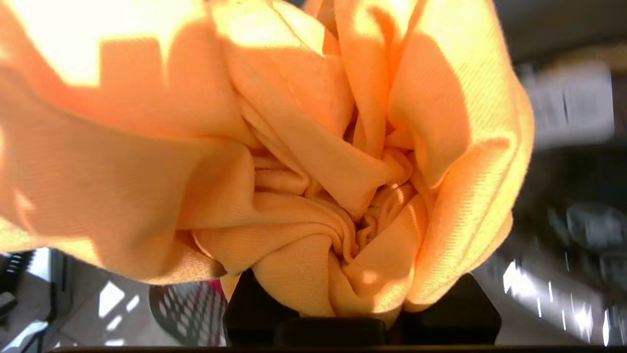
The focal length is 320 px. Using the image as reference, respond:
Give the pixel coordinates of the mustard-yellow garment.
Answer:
(294, 162)

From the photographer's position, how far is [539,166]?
0.29 m
